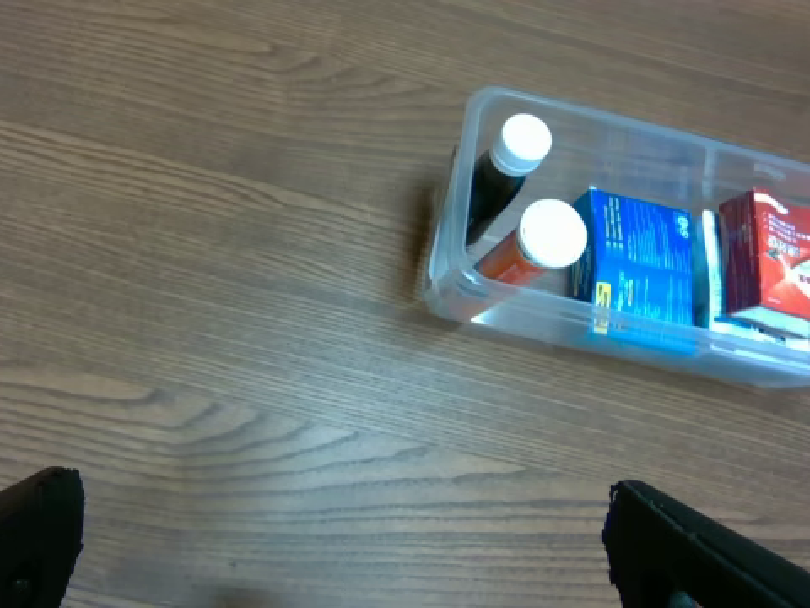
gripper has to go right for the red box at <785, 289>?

Yes.

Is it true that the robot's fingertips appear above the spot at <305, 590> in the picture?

Yes.

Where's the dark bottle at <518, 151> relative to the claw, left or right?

Right.

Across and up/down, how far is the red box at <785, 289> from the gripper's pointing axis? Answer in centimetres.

Right by 28.6cm, down by 7.3cm.

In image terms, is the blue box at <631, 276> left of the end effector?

No.

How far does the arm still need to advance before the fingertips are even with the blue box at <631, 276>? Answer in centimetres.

28.1cm.

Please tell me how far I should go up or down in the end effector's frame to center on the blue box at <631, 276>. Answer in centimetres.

Down by 7.7cm.

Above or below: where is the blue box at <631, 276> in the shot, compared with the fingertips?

Above.

